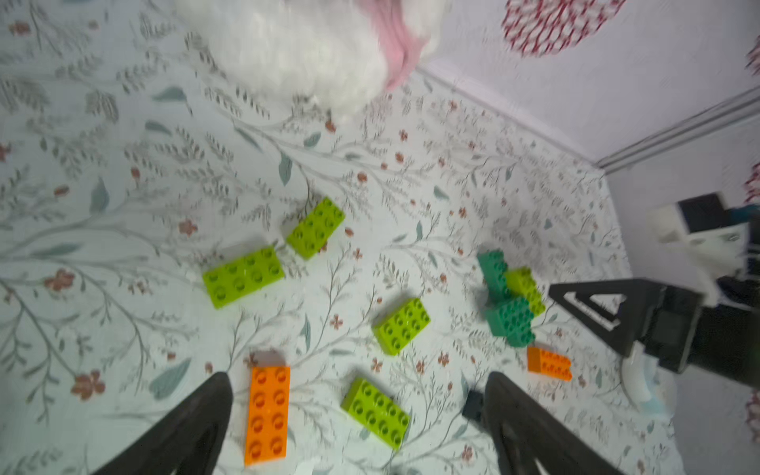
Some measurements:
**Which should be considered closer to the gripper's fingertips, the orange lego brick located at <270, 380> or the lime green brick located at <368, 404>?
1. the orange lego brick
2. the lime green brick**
1

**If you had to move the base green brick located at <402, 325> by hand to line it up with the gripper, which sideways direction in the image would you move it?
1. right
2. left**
2

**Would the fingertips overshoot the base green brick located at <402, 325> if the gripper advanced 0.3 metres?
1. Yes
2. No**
1

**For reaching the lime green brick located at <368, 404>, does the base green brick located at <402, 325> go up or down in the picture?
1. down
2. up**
1

